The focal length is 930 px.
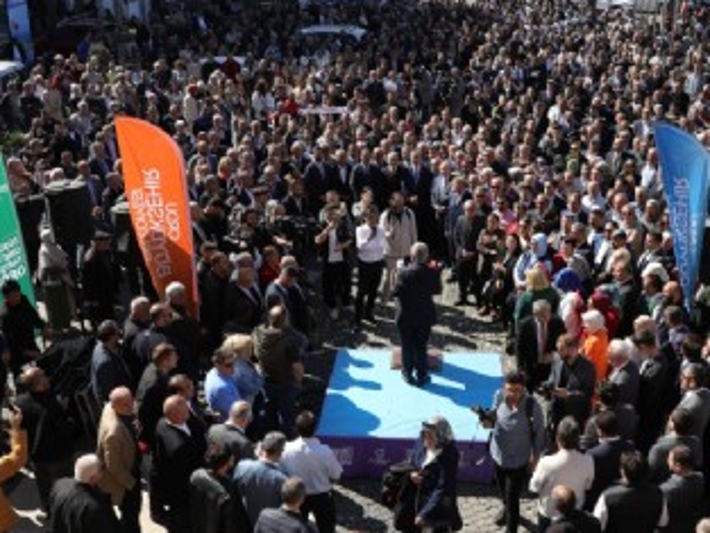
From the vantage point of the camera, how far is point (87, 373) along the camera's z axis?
836 cm

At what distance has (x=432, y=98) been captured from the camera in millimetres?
21850

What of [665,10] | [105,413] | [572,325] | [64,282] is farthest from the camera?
[665,10]

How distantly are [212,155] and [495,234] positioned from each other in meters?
5.06

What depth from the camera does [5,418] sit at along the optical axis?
9.71 m

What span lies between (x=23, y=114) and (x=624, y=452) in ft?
53.7

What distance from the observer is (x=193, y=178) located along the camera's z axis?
13.4 meters

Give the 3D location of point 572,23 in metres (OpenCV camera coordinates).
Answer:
(7.50, -8.36, 31.64)

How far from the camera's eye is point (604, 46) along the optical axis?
1023 inches

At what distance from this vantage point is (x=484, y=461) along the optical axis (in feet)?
28.2

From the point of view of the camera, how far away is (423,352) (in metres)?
9.98

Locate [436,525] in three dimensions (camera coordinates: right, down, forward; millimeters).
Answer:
(616, 1940, 6945)

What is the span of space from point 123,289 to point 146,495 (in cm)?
526

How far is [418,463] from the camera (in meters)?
6.96

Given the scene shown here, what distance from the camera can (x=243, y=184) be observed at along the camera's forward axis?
41.7 ft

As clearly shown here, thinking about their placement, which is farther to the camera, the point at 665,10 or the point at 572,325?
the point at 665,10

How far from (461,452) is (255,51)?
21.3 meters

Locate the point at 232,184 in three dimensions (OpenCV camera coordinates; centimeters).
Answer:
(-168, -112, 1293)

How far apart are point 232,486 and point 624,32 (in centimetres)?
2572

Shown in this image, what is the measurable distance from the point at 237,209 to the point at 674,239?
544 centimetres

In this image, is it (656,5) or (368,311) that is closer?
(368,311)

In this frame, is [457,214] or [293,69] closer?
[457,214]

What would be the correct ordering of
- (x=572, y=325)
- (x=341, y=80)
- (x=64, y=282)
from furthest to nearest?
(x=341, y=80)
(x=64, y=282)
(x=572, y=325)
